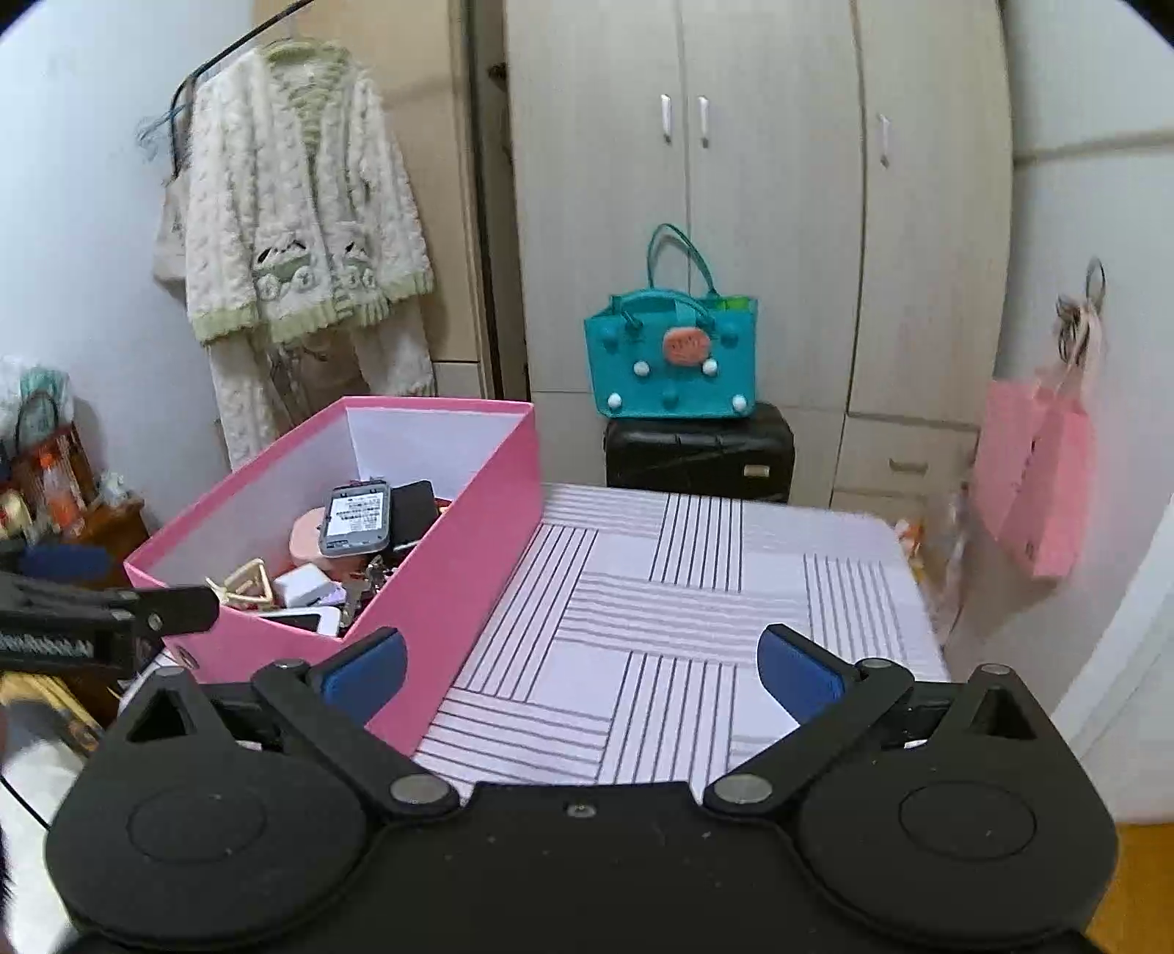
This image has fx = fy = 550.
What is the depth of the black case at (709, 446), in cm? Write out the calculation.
True size ≈ 35.2 cm
Edges: (605, 438), (794, 454)
Apparent size = √((794 − 605)² + (454 − 438)²) = 190 px
Depth = focal length × true size / apparent size = 550 × 35.2 / 190 = 101.9 cm
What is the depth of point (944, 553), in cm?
103.1
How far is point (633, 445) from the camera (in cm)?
99.0
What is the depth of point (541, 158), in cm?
95.1
